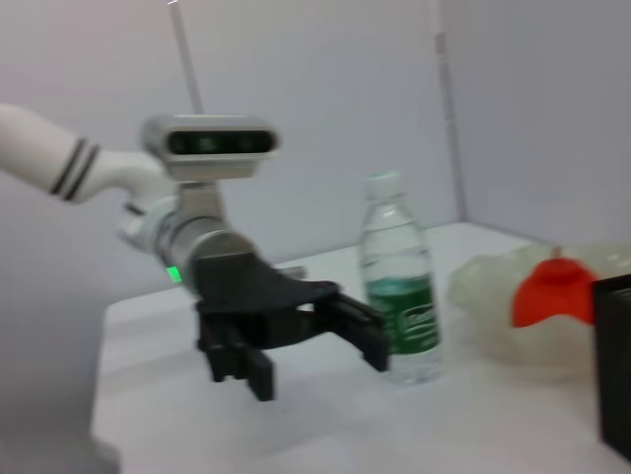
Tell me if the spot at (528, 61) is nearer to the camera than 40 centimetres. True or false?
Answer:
false
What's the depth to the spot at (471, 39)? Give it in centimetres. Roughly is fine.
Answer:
88 centimetres, roughly.
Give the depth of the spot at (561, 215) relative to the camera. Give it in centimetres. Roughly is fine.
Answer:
78 centimetres, roughly.
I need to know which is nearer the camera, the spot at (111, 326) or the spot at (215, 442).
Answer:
Going with the spot at (215, 442).
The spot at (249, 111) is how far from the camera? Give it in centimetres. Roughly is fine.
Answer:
Approximately 90 centimetres.
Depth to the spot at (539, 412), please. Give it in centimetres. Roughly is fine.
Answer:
It's 44 centimetres away.
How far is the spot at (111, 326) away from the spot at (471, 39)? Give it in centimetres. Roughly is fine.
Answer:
Roughly 64 centimetres.
